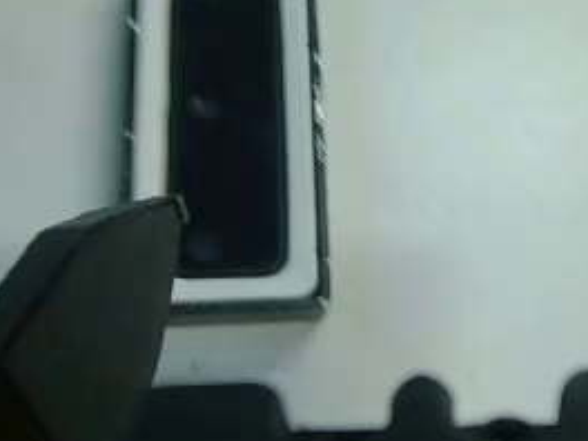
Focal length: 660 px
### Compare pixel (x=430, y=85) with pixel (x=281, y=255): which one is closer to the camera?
Pixel (x=281, y=255).

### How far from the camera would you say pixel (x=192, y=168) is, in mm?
Around 184mm.

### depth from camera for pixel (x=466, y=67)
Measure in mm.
Around 224mm.

